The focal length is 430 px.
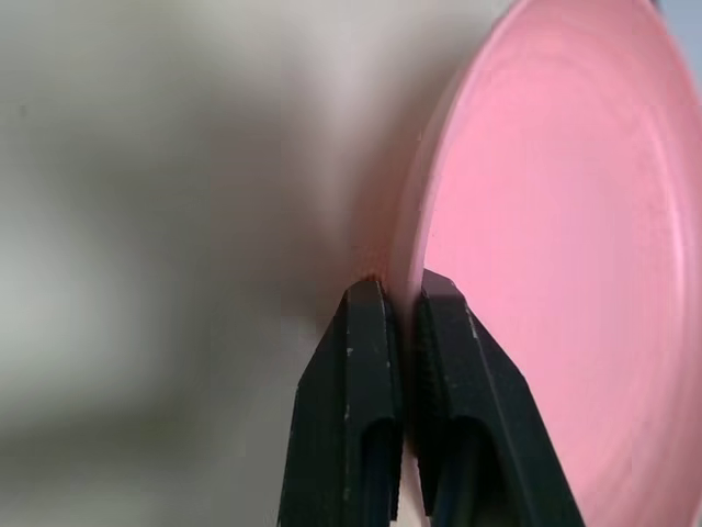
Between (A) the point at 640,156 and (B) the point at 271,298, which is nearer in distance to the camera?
(B) the point at 271,298

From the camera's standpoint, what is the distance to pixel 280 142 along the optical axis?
0.109 m

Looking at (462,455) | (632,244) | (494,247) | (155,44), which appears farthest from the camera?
(632,244)

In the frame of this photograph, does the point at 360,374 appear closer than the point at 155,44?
Yes

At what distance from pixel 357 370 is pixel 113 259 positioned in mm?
56

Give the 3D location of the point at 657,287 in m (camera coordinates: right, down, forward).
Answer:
(0.142, 0.011, 0.196)

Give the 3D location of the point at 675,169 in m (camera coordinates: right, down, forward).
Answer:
(0.141, -0.040, 0.184)

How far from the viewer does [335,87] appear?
0.122 meters

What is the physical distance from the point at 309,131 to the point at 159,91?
0.125 feet

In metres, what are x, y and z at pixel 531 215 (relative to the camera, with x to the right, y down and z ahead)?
(0.063, -0.016, 0.146)

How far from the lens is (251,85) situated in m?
0.106

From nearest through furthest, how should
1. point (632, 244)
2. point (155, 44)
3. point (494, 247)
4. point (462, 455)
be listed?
1. point (462, 455)
2. point (155, 44)
3. point (494, 247)
4. point (632, 244)

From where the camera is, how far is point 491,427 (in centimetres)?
6.0

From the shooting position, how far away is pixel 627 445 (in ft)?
0.561

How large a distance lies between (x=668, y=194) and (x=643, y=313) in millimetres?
53

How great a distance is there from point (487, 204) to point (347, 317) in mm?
77

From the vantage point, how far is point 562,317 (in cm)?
15.6

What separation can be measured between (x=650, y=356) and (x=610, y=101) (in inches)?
4.34

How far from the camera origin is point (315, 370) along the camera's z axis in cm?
6.7

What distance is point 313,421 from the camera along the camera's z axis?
0.061 m

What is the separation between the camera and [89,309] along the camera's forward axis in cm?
8.3

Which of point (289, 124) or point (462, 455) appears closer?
point (462, 455)
